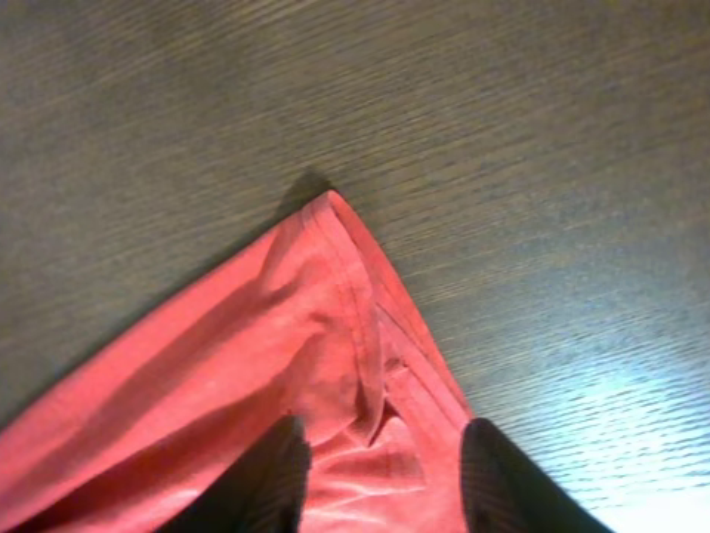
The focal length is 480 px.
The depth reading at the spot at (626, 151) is 20 centimetres.
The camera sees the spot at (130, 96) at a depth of 22 centimetres.
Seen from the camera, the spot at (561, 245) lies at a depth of 21 centimetres.
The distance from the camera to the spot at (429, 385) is 23 centimetres.
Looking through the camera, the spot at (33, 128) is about 23 centimetres away.
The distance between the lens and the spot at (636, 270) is 21 centimetres.
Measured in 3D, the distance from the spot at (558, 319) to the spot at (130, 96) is 22 centimetres.
